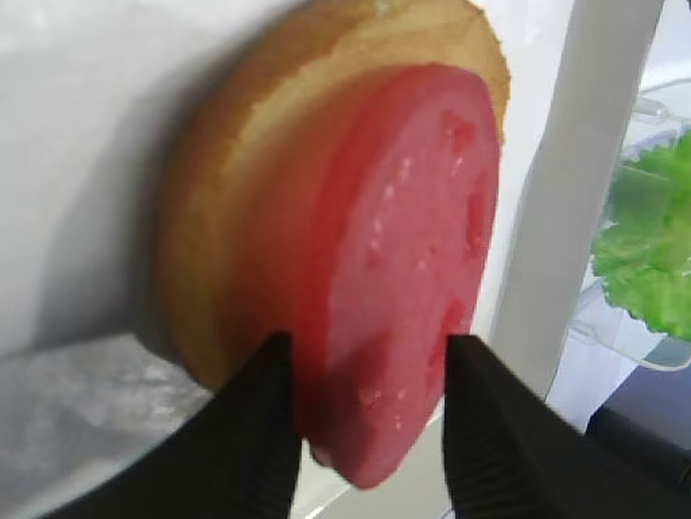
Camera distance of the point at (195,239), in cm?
~10.6 cm
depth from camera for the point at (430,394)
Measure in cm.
~15.2 cm
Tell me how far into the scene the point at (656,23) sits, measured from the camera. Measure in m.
~0.188 m
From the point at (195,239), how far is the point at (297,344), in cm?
~2.4 cm
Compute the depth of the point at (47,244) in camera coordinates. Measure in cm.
~10.4 cm
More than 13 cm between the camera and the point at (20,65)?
no
